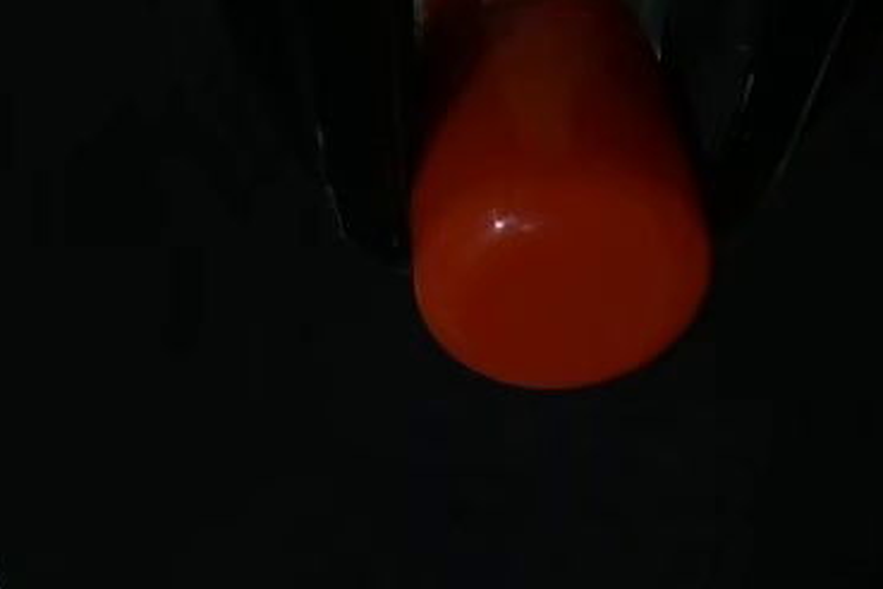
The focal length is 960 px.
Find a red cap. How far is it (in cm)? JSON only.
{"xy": [556, 211], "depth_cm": 7.0}
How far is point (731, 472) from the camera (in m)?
0.659
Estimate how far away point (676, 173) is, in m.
0.074
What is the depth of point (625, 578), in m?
0.674
